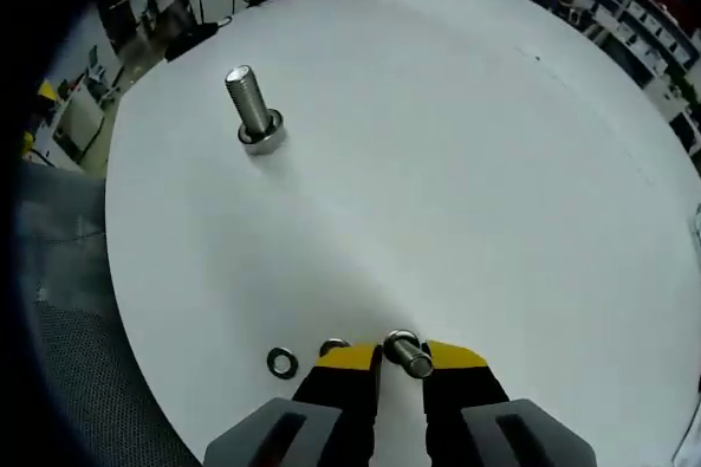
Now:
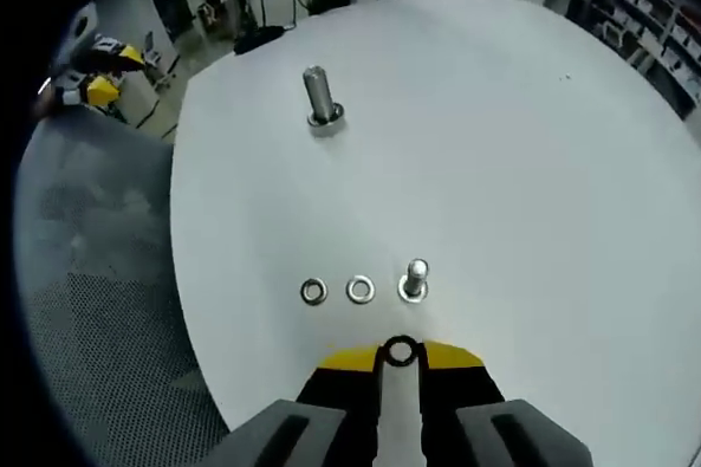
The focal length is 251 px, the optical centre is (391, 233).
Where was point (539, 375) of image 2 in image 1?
[540, 399]
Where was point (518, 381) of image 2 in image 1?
hidden
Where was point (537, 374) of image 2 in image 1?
[537, 399]
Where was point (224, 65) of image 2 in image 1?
[156, 74]
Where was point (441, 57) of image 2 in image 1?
[396, 40]
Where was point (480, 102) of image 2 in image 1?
[447, 91]
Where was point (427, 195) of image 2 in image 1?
[396, 221]
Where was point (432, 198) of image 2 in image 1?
[403, 223]
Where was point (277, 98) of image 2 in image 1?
[207, 108]
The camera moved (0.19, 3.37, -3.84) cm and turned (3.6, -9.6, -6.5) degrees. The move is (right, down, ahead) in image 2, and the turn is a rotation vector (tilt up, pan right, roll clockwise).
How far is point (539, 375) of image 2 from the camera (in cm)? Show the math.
Match in image 1: (540, 399)
Lens distortion: too large to triangulate
Estimated depth ≈ 13.7 cm
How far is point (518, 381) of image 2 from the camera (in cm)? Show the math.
Match in image 1: hidden, so can't triangulate
Estimated depth ≈ 13.7 cm
